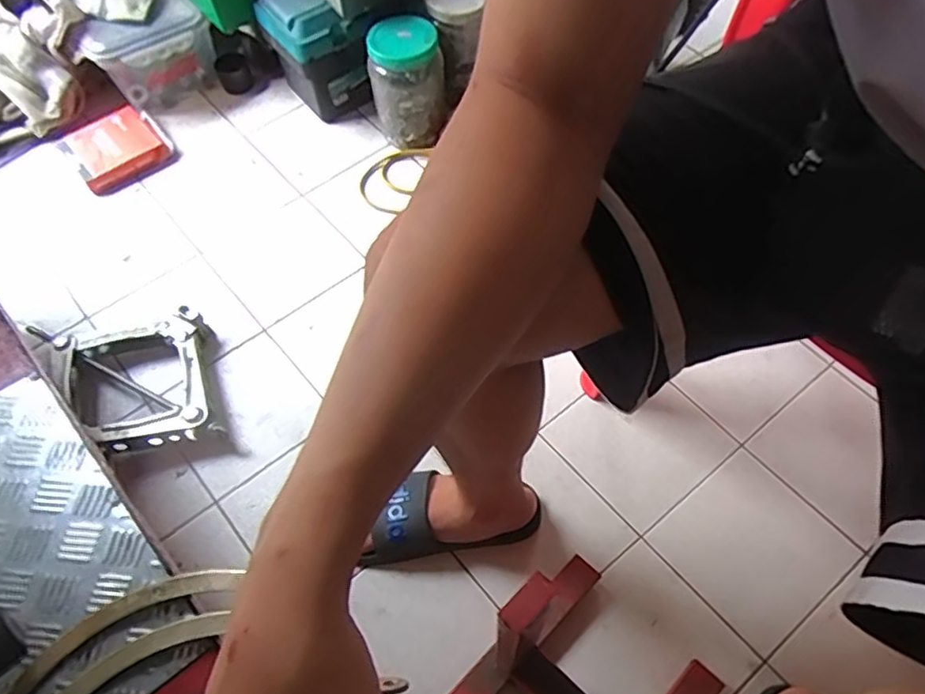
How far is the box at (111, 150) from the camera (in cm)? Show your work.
Endpoints: (78, 172), (161, 130)
Real span ≈ 16.2 cm
Span in pixels = √((161 − 78)² + (172 − 130)²) = 93 px
Focal length ≈ 620 px
Distance = focal length × real span / span in pixels = 620 × 16.2 / 93 = 108.0 cm
